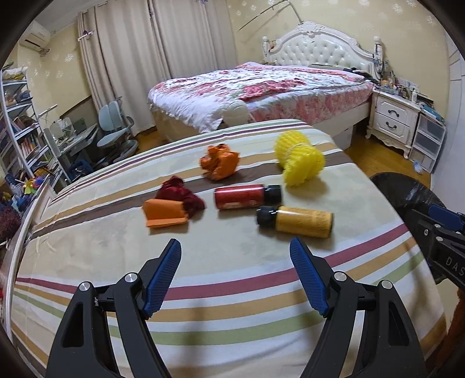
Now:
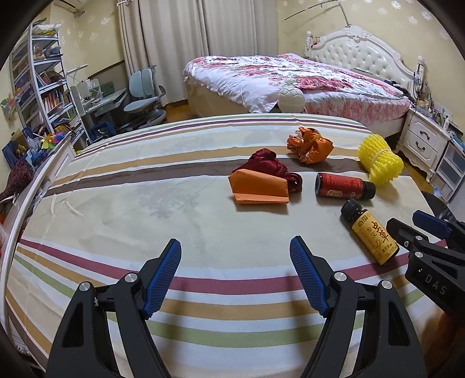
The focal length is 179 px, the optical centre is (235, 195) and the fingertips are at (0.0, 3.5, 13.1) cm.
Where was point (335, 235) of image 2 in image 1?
[230, 246]
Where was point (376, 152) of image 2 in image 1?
[288, 150]
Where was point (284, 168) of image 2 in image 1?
[185, 191]
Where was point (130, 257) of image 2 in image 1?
[85, 278]
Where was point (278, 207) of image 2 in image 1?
[181, 227]
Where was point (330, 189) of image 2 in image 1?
[226, 203]
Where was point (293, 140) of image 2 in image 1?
[202, 161]
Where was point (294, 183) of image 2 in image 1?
[191, 203]
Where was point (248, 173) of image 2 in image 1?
[152, 202]
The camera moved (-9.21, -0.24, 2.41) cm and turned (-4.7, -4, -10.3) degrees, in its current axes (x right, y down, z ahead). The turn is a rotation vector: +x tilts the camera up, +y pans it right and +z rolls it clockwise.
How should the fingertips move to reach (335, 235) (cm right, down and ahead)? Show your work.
In image 1: (230, 246)
Lens distortion: too large to triangulate
Depth ≈ 14.1 cm
Right of the camera ≈ 9.2 cm
Down from the camera ≈ 3.6 cm
From the fingertips = (right, down, depth) − fingertips = (9.2, 3.6, 14.1) − (0.0, 3.5, 13.1) = (9.2, 0.1, 1.0) cm
Between the fingers? no
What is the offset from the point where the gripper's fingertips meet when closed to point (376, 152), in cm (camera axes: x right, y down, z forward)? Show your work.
In image 1: (288, 150)
Lens distortion: too large to triangulate
Depth ≈ 16.9 cm
Right of the camera ≈ 18.0 cm
Down from the camera ≈ -5.5 cm
From the fingertips = (right, down, depth) − fingertips = (18.0, -5.5, 16.9) − (0.0, 3.5, 13.1) = (18.0, -9.0, 3.8) cm
Between the fingers? no
